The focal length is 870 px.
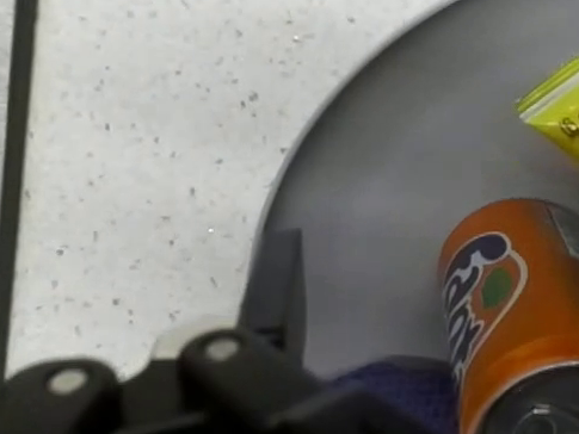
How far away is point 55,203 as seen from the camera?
32.0 cm

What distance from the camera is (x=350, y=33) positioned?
11.32 inches

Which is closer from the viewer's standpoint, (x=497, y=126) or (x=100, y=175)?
(x=497, y=126)

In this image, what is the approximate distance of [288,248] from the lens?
0.500 feet

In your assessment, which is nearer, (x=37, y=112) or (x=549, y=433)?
(x=549, y=433)

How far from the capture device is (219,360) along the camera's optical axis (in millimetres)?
114

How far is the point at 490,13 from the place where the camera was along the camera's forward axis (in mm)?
273

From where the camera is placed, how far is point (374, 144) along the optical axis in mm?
298

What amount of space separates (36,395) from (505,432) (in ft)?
0.47

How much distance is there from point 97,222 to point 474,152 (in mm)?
137

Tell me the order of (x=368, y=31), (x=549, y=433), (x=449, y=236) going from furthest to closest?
(x=449, y=236)
(x=368, y=31)
(x=549, y=433)

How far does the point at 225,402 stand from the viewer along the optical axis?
10.7cm

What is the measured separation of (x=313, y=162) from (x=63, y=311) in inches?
4.47

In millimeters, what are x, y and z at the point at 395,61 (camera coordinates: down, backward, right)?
(-51, -280, 35)

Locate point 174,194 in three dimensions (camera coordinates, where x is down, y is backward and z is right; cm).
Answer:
(-0.8, -31.5, -4.0)

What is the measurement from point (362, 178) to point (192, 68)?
0.07 meters

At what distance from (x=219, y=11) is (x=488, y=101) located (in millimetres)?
95

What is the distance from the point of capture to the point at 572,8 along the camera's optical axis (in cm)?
27.2

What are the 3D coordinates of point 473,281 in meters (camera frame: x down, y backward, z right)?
(0.020, -0.268, 0.057)

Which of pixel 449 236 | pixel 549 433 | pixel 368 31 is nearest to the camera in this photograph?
pixel 549 433

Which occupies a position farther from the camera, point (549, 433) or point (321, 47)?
point (321, 47)

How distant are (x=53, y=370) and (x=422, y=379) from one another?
218mm

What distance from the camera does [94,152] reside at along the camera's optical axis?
31.0 cm
